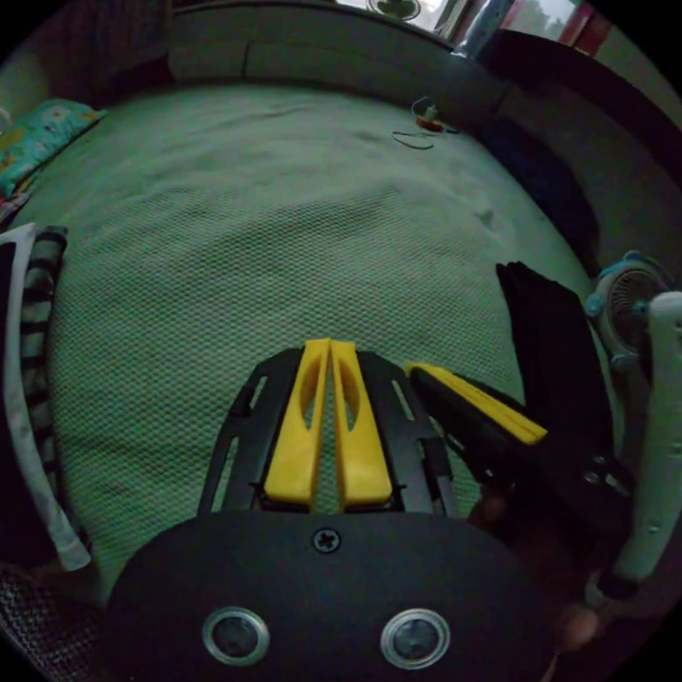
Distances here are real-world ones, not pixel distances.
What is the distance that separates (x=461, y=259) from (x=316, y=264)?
0.892 ft

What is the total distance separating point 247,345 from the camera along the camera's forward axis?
0.252 m

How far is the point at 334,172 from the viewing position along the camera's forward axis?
42.5 centimetres

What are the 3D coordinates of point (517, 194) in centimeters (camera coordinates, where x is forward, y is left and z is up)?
(74.4, -72.9, 61.0)

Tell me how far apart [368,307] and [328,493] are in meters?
0.224

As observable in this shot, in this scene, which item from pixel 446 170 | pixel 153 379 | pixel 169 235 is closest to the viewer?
pixel 153 379

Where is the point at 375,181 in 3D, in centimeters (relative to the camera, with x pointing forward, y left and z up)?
(43.8, -7.3, 32.8)

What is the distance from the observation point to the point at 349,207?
379 millimetres

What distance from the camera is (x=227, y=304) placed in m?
0.264

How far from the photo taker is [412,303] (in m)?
0.330

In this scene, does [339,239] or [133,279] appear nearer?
[133,279]

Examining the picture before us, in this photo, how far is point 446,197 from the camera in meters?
0.500

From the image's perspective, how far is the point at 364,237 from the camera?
36.3 cm

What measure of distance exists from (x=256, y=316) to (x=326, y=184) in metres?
0.298

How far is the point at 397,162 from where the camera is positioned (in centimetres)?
52.8

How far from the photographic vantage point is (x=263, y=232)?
1.032ft

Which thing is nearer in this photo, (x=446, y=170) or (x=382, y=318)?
(x=382, y=318)

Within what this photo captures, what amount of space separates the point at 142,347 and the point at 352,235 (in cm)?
32.6

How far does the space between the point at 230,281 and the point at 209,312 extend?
4.8 cm

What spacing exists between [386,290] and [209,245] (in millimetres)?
251

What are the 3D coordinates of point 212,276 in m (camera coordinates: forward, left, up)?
(0.271, 0.158, 0.082)

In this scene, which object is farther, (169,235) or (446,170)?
(446,170)

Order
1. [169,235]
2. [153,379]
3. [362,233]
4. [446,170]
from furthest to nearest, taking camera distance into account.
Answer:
[446,170]
[362,233]
[169,235]
[153,379]
